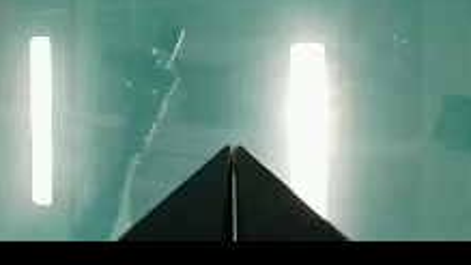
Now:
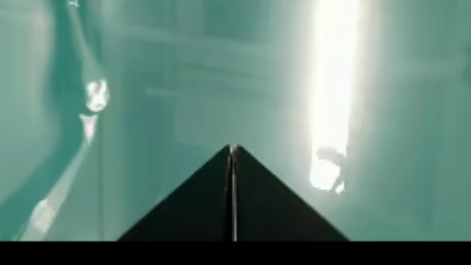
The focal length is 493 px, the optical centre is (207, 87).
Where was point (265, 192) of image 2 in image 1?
on the gripper
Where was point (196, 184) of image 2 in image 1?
on the gripper
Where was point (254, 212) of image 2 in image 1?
on the gripper
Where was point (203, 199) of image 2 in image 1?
on the gripper
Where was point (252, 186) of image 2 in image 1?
on the gripper
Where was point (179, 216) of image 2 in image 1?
on the gripper
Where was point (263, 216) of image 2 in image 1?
on the gripper
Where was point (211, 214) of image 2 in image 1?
on the gripper
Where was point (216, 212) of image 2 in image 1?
on the gripper
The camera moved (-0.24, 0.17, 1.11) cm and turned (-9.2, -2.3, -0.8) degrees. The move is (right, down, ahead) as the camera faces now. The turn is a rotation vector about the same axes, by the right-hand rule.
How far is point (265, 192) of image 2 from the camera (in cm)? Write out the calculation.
Same point in image 1: it moves with the camera, so can't triangulate
Depth by eye ≈ 12.7 cm
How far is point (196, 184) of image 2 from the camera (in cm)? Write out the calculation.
Same point in image 1: it moves with the camera, so can't triangulate
Depth by eye ≈ 13.4 cm
